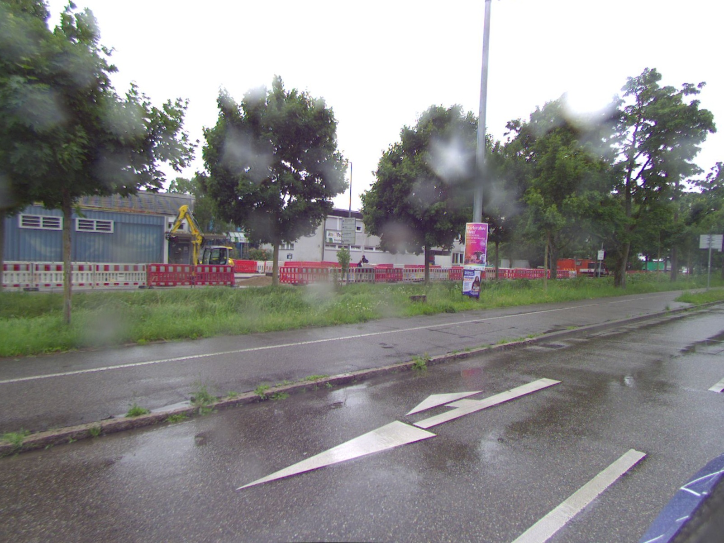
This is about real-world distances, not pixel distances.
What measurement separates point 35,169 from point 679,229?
40103mm

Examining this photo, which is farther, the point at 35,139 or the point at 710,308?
the point at 710,308

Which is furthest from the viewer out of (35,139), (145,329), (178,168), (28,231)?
(28,231)

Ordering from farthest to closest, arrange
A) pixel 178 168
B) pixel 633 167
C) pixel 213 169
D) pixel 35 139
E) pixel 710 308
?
pixel 633 167 → pixel 710 308 → pixel 213 169 → pixel 178 168 → pixel 35 139

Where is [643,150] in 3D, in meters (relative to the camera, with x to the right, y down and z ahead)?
(16.48, -6.85, 27.45)

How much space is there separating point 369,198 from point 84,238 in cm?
1809

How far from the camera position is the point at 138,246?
29874 mm

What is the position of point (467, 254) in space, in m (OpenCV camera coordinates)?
(3.69, -0.59, 16.07)

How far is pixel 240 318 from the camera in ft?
31.5

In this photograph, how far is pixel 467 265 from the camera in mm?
16076

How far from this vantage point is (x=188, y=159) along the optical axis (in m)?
8.10

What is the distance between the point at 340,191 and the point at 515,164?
53.0 ft

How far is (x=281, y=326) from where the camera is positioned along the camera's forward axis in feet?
30.7

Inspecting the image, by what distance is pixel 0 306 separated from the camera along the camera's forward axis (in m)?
11.6

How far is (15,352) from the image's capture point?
6.23 m

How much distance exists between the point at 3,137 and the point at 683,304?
22306mm

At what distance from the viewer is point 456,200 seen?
76.6 feet

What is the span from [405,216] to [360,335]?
53.8 feet

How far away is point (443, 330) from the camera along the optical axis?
9761mm

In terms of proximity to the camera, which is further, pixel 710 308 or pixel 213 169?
pixel 710 308

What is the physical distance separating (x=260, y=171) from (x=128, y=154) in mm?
11121

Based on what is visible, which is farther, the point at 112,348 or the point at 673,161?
the point at 673,161

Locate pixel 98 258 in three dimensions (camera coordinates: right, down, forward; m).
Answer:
(-16.97, -0.80, 27.92)
